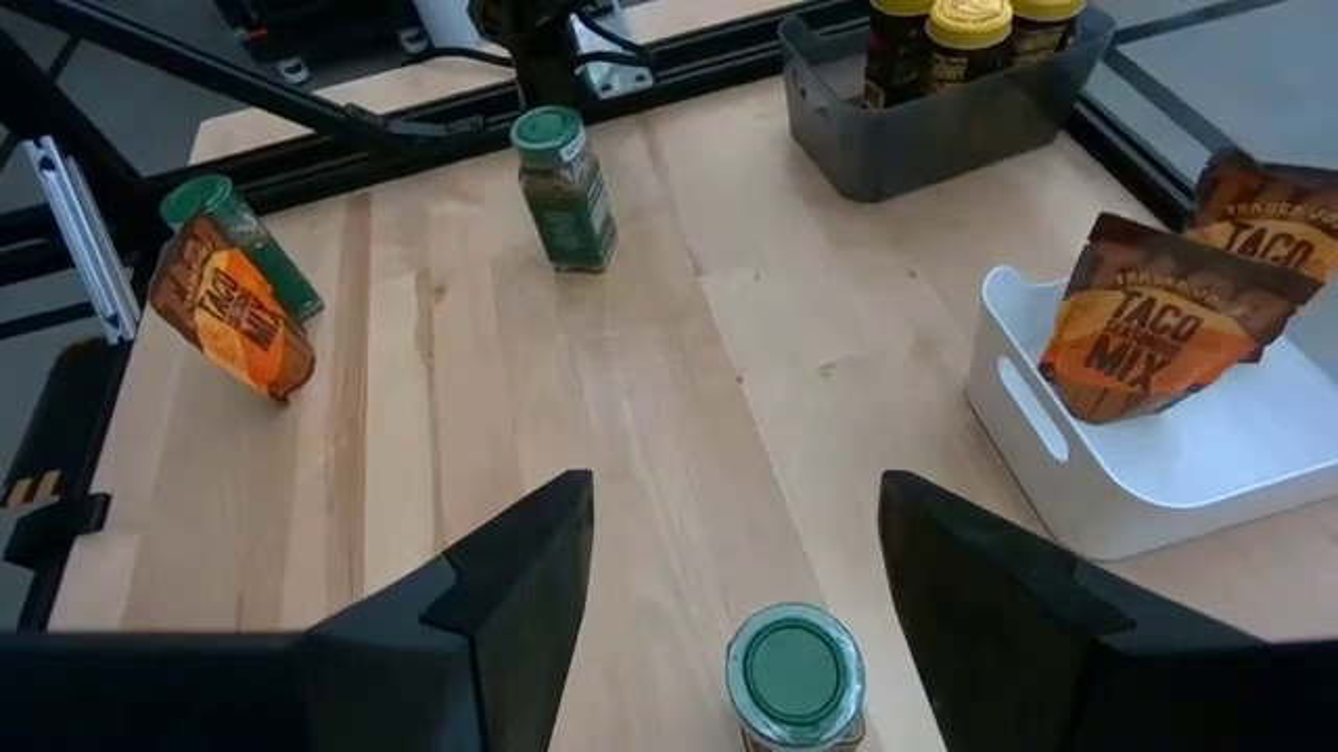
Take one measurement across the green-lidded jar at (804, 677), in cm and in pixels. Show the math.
Physical size ≈ 4.4 cm
Endpoints: (726, 677), (864, 677)
Size in pixels = 864 - 726 = 138 px
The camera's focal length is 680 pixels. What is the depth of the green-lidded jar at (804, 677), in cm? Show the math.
Distance from the camera = focal length × physical size / size in pixels = 680 × 4.4 / 138 = 21.7 cm
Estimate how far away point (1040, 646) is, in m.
0.066
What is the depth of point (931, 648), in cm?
8.9
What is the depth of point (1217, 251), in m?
0.274
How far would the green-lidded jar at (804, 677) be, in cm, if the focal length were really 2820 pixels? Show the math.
Distance from the camera = focal length × physical size / size in pixels = 2820 × 4.4 / 138 = 89.9 cm
